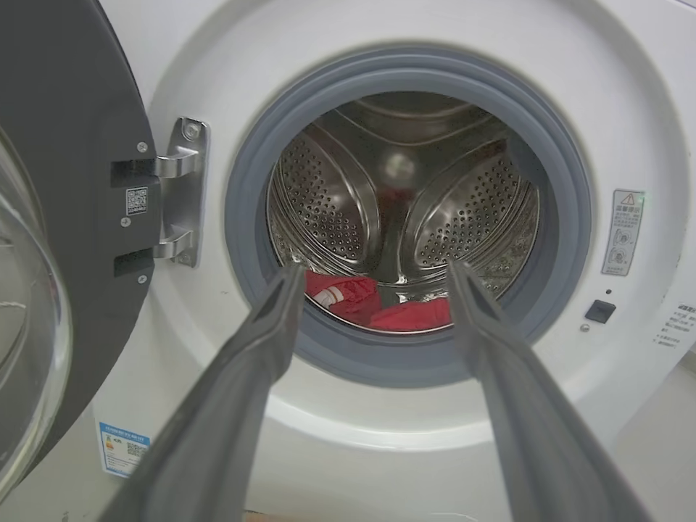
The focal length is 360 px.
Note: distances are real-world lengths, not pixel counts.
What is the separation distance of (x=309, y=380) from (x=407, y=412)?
124 millimetres

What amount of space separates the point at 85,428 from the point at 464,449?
585 mm

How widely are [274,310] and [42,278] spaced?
15.1 centimetres

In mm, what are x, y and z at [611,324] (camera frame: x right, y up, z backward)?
(269, -66, -343)

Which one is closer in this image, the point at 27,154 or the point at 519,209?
the point at 27,154

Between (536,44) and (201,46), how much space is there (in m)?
0.254

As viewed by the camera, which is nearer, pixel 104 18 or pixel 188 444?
pixel 188 444

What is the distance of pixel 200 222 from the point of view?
0.353m

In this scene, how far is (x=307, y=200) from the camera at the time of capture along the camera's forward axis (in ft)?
2.484

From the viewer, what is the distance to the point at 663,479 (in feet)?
2.476

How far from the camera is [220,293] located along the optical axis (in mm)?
394

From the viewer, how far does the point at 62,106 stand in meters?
0.216

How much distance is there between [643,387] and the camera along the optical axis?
35.1 cm

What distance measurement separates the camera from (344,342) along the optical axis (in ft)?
1.444

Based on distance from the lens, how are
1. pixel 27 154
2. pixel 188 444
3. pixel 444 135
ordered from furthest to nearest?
pixel 444 135 → pixel 27 154 → pixel 188 444

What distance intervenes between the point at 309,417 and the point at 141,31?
0.419 meters

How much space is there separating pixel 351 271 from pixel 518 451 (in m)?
0.736

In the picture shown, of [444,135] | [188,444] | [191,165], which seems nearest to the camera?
[188,444]

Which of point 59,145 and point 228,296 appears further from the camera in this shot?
point 228,296

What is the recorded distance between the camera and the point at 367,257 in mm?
785

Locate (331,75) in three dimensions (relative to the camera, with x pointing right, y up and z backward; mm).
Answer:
(-13, 146, -281)

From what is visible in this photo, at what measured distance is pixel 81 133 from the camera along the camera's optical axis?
23.1 cm

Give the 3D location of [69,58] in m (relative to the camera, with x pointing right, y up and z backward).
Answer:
(-0.157, 0.114, -0.208)
